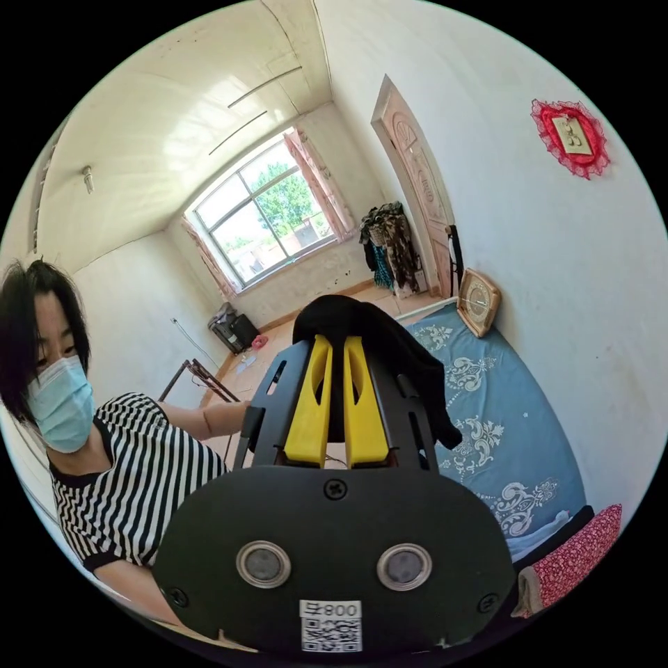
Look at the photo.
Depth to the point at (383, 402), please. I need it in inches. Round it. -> The point at (383, 402) sits about 3 in away.
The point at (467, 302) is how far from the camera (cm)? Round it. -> It's about 117 cm away.
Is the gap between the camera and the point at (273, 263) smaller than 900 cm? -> Yes.
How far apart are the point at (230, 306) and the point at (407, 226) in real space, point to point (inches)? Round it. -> I'd say 157 in.
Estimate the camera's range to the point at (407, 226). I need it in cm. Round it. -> It's 223 cm away.
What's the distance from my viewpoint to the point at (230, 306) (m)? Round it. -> That's 4.24 m.
